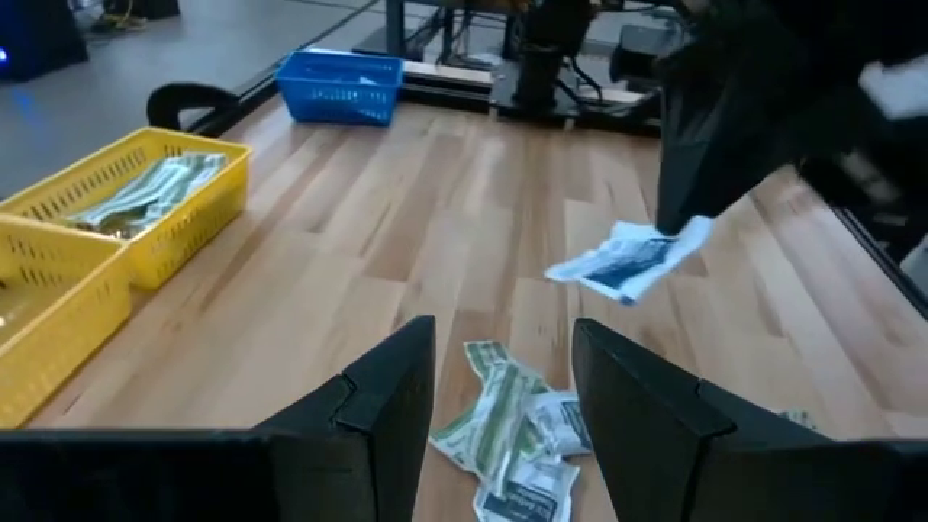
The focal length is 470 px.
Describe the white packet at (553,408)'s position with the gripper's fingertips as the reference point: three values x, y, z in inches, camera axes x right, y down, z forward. (1.8, 2.9, 7.6)
